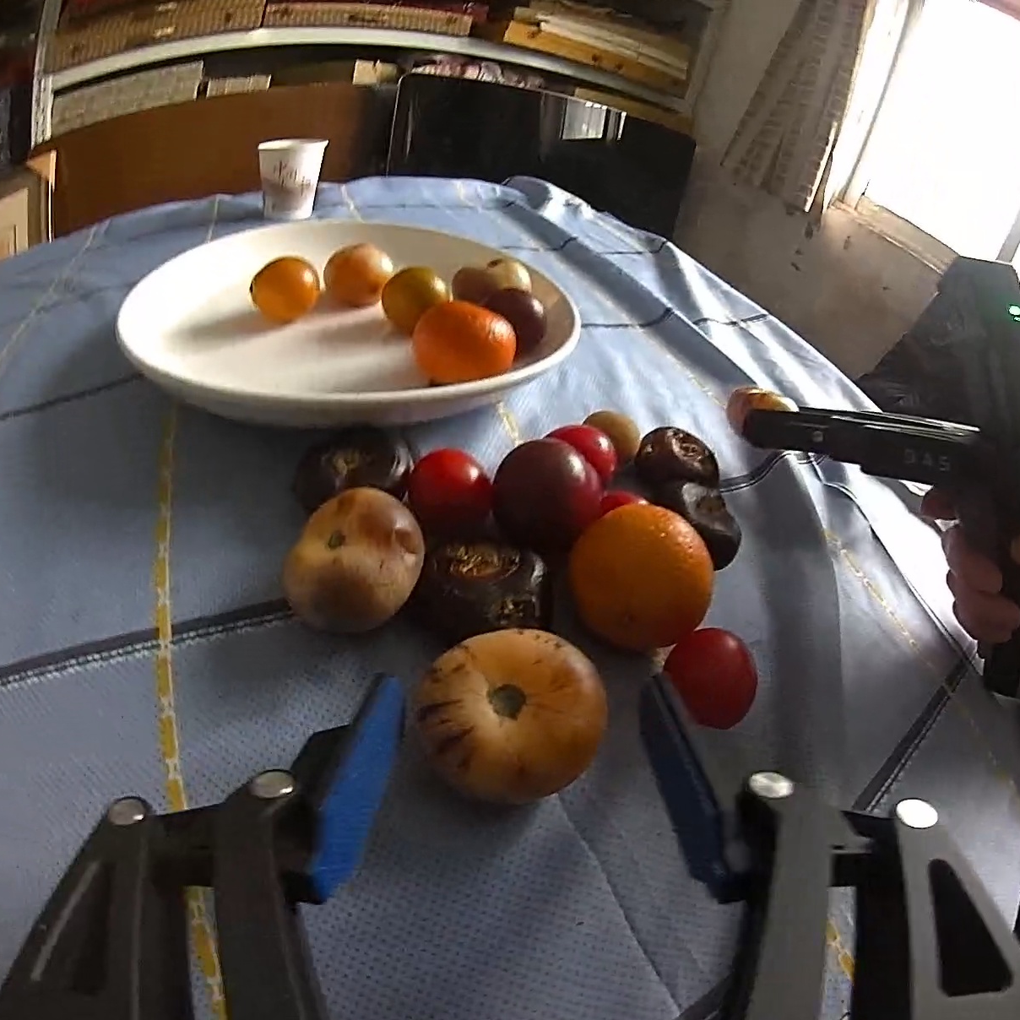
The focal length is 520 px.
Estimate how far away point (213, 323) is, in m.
0.240
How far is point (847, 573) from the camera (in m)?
0.233
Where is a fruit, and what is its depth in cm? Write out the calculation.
Pixel: (508, 710)
Edge pixels: (427, 757), (597, 672)
Size in the image = √((597 − 427)² + (757 − 672)²) = 190 px
Actual size ≈ 4.6 cm
Depth = focal length × actual size / size in the image = 520 × 4.6 / 190 = 12.6 cm
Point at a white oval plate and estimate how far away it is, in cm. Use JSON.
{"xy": [189, 325], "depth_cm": 22.9}
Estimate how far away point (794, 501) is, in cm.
24.7
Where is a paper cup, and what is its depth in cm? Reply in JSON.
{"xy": [292, 161], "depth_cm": 35.9}
